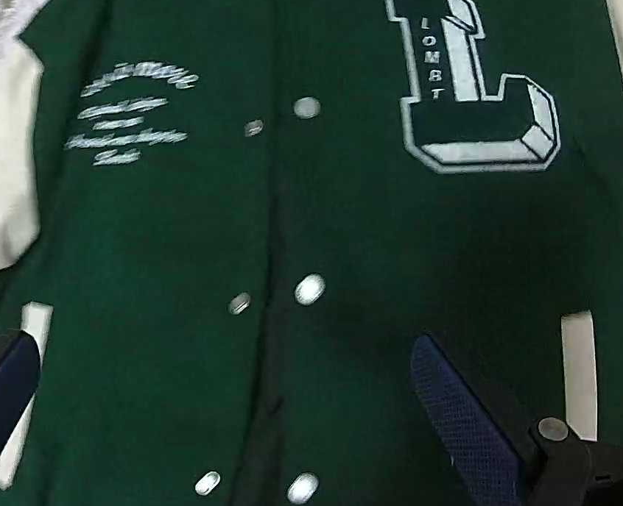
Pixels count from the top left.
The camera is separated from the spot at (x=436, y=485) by 23 cm.
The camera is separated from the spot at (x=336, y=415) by 25 cm.
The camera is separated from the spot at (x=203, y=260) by 28 cm.
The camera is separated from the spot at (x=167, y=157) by 29 cm.
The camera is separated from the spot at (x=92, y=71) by 30 cm.
